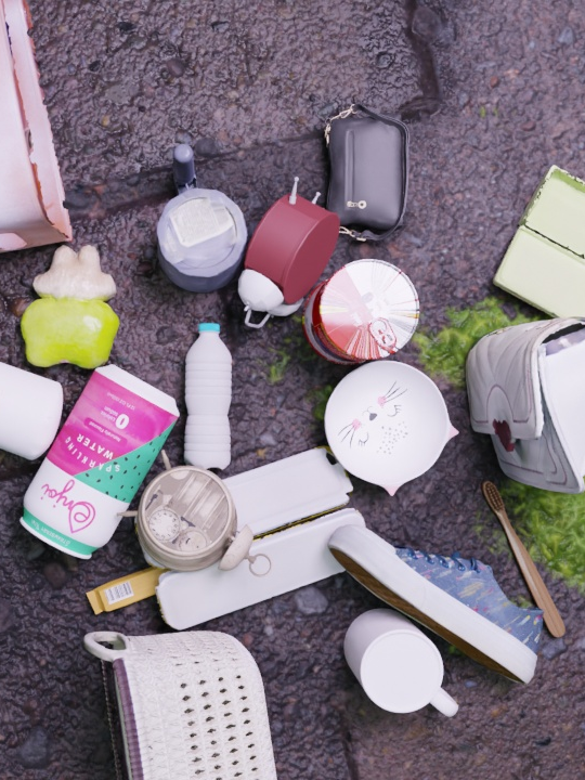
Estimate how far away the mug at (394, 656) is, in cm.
91.9
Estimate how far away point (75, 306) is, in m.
0.915
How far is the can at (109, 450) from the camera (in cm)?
91.3
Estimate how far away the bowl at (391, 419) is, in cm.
93.9
